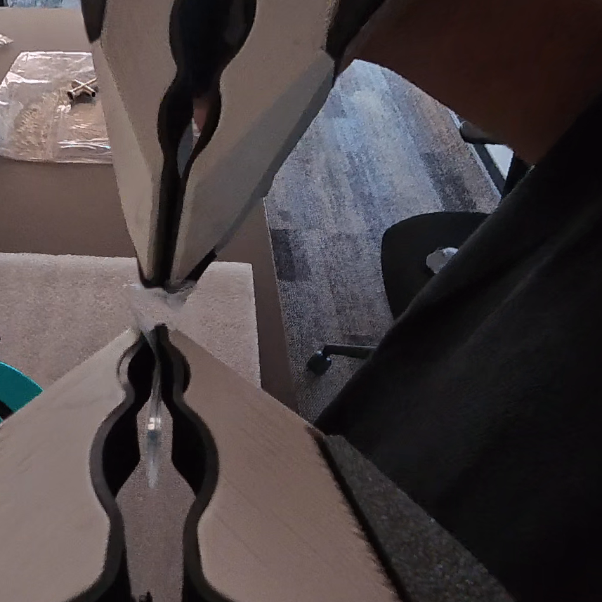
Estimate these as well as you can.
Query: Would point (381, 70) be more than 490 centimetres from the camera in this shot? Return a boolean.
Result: false
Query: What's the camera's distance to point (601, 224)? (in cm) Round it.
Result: about 22 centimetres
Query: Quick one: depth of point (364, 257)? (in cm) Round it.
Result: about 214 centimetres
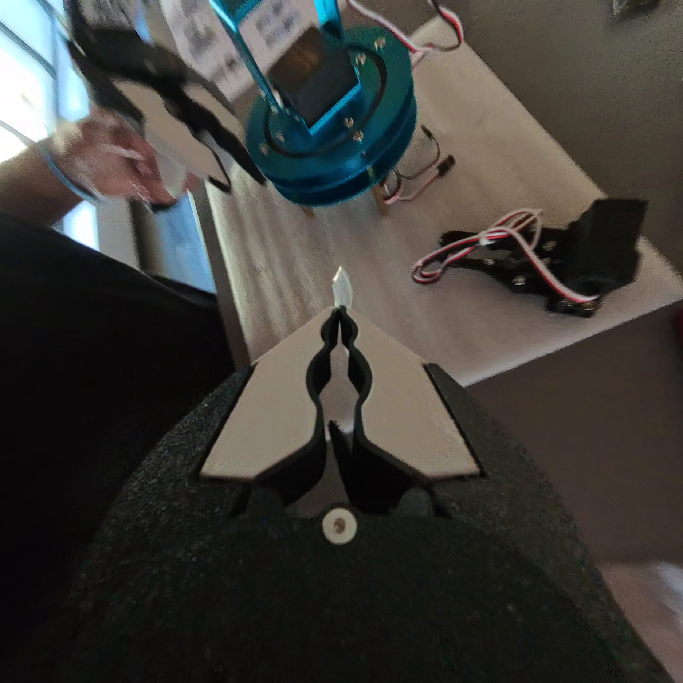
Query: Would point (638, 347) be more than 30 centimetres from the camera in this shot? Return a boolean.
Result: false
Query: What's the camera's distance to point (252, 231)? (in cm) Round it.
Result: about 29 centimetres
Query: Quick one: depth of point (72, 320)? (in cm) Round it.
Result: about 22 centimetres
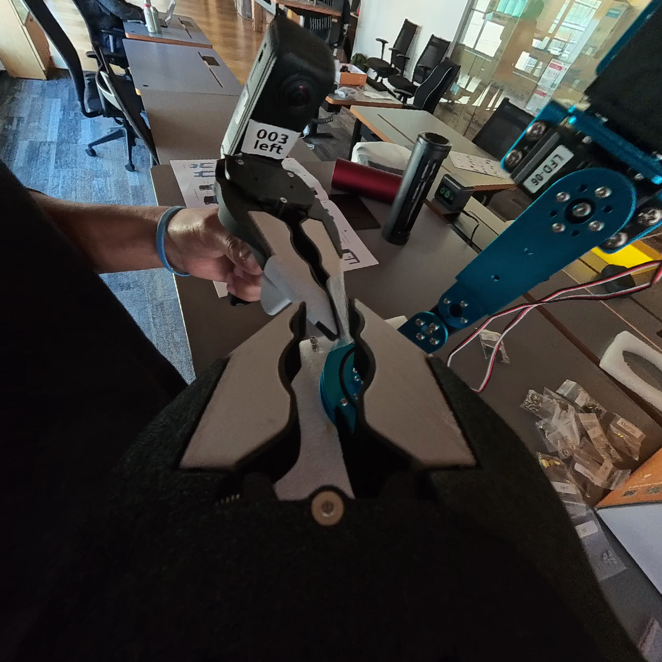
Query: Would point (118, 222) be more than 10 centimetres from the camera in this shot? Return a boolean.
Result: true
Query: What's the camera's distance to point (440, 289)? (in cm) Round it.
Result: about 50 centimetres
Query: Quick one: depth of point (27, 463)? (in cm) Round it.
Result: about 13 centimetres
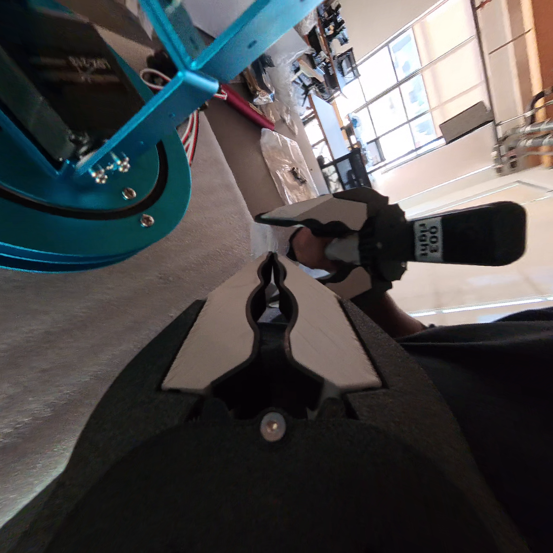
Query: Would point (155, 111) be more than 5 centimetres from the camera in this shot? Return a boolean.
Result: true
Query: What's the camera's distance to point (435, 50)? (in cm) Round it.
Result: about 438 centimetres
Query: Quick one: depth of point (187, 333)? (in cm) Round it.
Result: about 8 centimetres
